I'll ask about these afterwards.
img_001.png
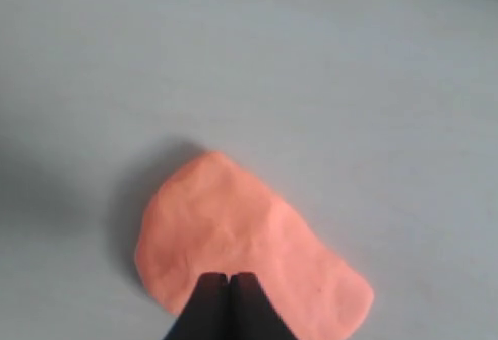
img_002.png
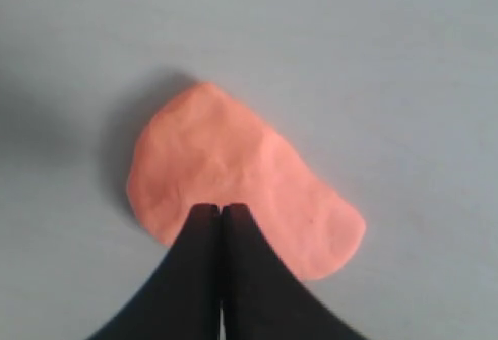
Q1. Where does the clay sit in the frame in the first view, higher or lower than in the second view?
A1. lower

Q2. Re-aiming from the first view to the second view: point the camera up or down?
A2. down

